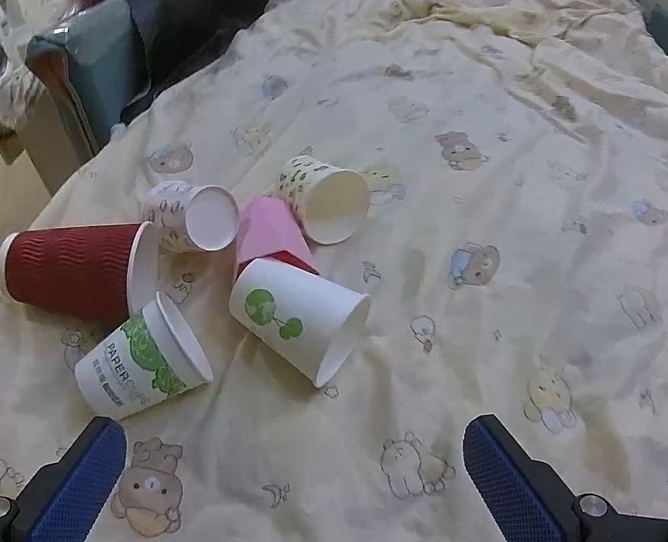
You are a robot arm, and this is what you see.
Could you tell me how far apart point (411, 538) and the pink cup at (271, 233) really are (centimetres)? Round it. 24 cm.
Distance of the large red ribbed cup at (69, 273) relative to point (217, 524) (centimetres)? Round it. 21 cm.
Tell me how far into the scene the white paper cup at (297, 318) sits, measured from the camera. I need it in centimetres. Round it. 26 cm.
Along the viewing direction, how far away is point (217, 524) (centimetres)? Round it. 22 cm.
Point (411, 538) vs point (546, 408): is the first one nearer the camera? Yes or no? Yes.
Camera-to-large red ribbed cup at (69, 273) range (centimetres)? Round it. 26 cm.
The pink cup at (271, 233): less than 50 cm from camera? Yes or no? Yes.
